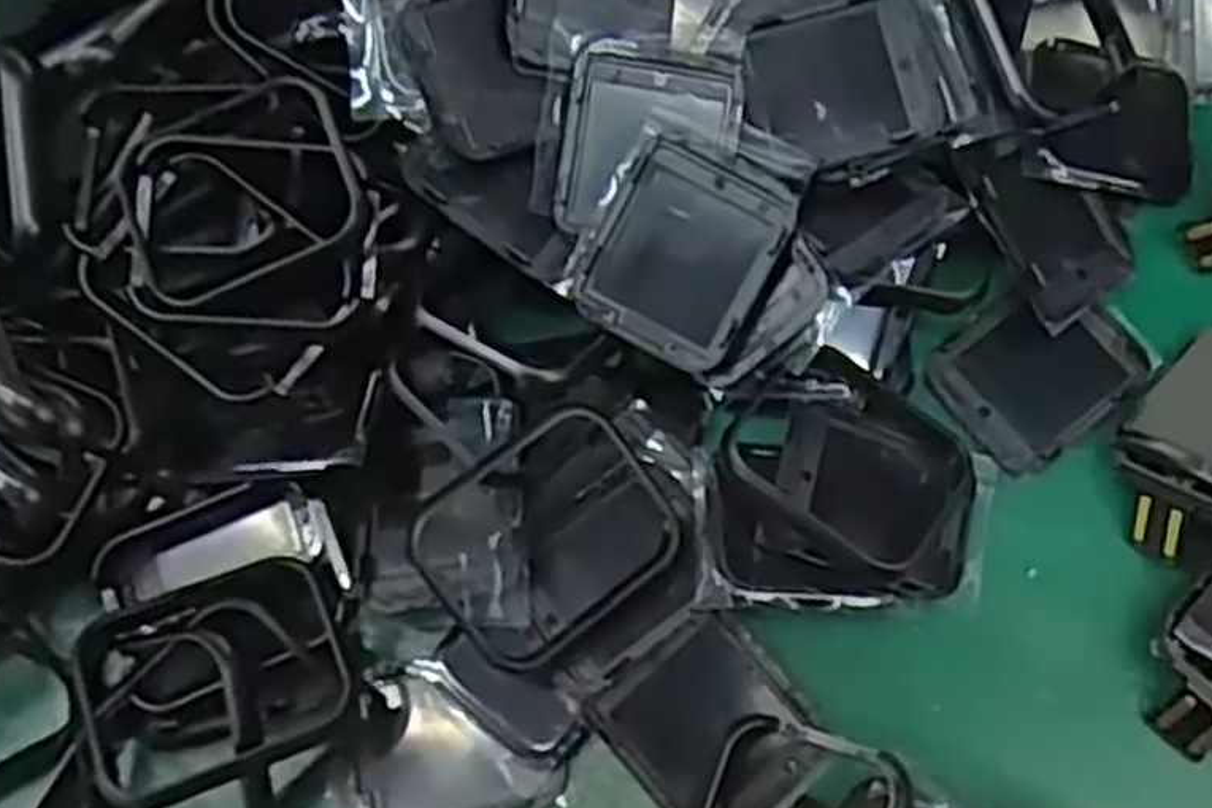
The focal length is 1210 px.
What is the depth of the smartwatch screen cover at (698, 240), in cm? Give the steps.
Opposite edges: (736, 156), (639, 348)
Real span ≈ 4.1 cm
Span in pixels = √((736 - 639)² + (348 - 156)²) = 215 px
Depth = focal length · real span / span in pixels = 1210 · 4.1 / 215 = 23.1 cm
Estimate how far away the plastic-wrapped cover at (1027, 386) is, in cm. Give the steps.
Opposite edges: (975, 442), (1119, 315)
Real span ≈ 4.0 cm
Span in pixels = √((1119 - 975)² + (442 - 315)²) = 192 px
Depth = focal length · real span / span in pixels = 1210 · 4.0 / 192 = 25.2 cm
